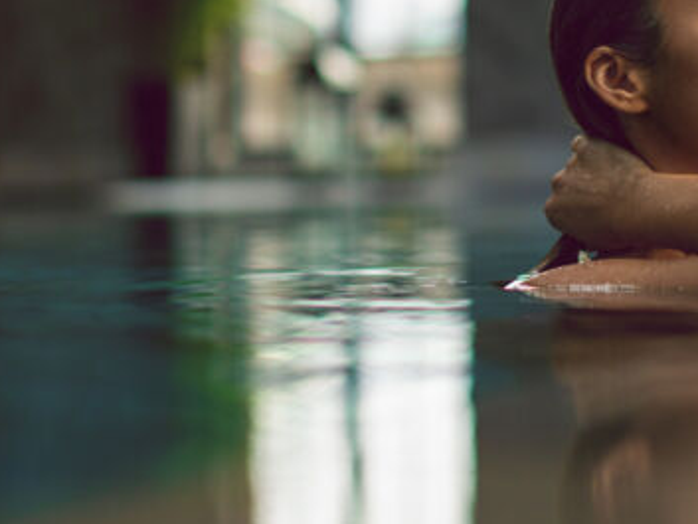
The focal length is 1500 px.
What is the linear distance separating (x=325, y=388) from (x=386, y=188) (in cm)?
695

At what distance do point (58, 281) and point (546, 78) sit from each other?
9.08 meters

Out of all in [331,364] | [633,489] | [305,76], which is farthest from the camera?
[305,76]

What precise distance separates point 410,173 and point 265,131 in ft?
9.01

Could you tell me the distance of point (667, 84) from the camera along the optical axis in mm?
1410

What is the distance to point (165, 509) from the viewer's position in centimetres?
50

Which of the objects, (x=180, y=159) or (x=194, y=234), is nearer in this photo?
(x=194, y=234)

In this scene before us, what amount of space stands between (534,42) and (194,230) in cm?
761

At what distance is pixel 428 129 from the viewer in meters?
11.6

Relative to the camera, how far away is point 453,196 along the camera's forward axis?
21.0 ft

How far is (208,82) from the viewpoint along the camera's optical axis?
39.9 feet

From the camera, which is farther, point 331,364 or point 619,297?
point 619,297

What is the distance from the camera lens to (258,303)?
4.80 ft

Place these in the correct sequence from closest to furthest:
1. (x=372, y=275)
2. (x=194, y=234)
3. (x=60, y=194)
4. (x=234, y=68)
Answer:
1. (x=372, y=275)
2. (x=194, y=234)
3. (x=60, y=194)
4. (x=234, y=68)

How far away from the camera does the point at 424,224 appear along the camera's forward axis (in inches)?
142

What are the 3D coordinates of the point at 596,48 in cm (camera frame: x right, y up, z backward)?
(24, 21, -146)

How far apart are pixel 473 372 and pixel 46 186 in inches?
356

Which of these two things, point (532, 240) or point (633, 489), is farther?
point (532, 240)

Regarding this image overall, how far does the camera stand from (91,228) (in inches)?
145

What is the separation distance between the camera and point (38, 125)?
11.2m

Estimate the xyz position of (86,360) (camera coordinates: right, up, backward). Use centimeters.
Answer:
(-17, -6, -100)

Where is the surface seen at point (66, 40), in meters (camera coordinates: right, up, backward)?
(-2.10, 1.66, -11.40)

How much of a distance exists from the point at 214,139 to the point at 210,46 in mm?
1141
